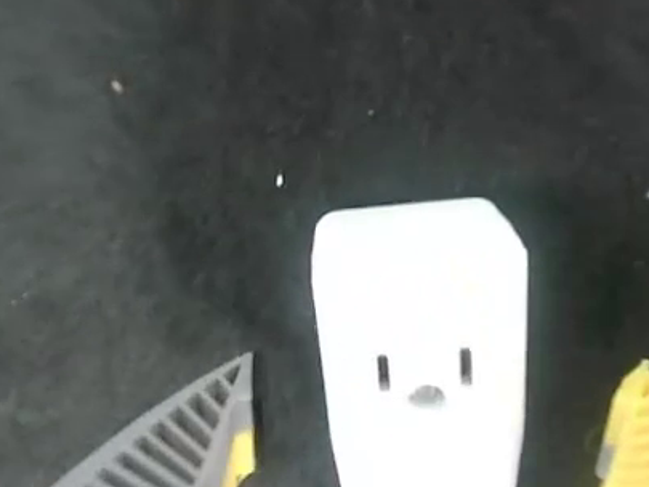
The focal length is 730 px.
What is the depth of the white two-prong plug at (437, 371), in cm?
10.5
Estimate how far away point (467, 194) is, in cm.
12.0
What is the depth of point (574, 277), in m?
0.12
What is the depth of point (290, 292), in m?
0.13
